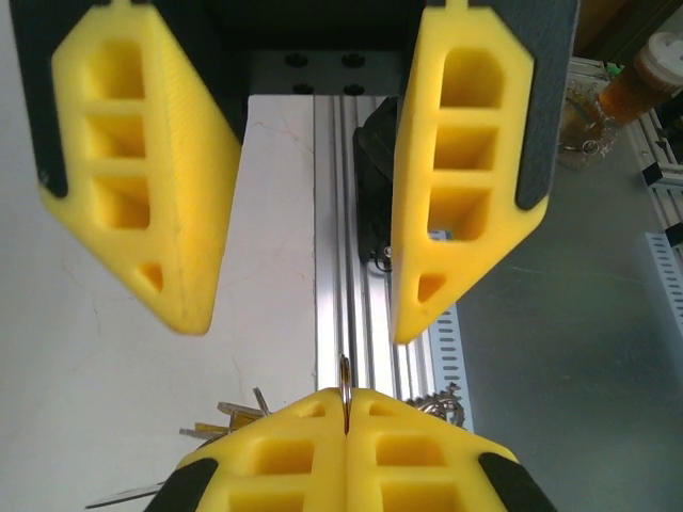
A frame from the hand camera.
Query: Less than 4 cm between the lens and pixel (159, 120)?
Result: Nope.
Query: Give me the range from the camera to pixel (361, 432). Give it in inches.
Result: Estimated at 2.8 in.
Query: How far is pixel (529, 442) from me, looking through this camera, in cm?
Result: That's 46.8 cm.
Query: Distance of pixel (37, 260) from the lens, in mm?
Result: The camera is 429 mm from pixel (37, 260).
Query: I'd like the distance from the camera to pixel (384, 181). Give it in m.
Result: It's about 0.494 m away.
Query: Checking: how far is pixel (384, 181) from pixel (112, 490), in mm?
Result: Straight line: 408 mm.
